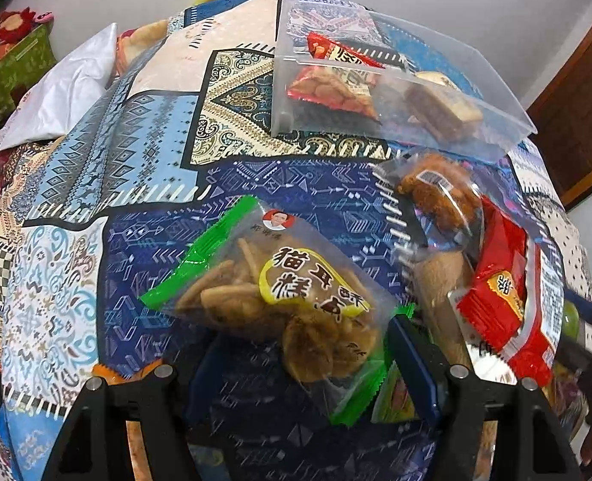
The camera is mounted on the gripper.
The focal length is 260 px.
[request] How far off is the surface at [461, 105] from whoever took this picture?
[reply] 161 mm
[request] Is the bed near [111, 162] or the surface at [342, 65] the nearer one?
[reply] the surface at [342, 65]
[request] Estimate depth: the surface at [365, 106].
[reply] 177 mm
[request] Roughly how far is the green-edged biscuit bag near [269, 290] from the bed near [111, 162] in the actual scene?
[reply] 198 mm
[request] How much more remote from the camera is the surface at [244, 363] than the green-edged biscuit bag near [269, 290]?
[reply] 25 mm
